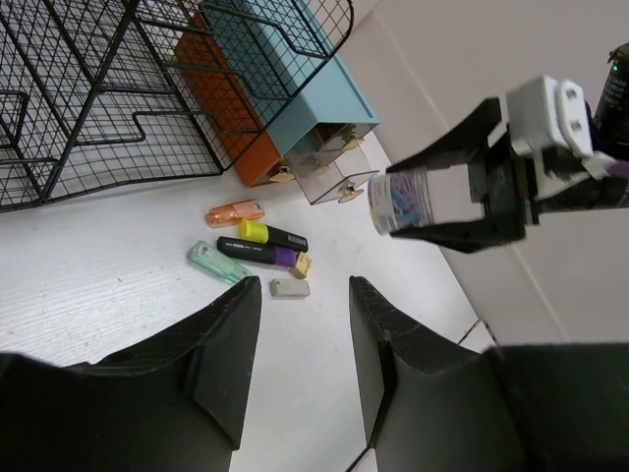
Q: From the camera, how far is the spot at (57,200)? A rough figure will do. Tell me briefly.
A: Its depth is about 34 cm.
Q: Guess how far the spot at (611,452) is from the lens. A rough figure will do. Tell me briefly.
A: Approximately 3 cm.
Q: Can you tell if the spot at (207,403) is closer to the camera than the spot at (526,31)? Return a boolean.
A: true
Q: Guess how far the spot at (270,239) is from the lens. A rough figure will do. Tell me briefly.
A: About 49 cm.
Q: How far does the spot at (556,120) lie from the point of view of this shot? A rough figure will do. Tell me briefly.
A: Looks like 22 cm.
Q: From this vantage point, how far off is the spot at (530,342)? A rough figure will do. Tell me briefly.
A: It's roughly 80 cm from the lens.
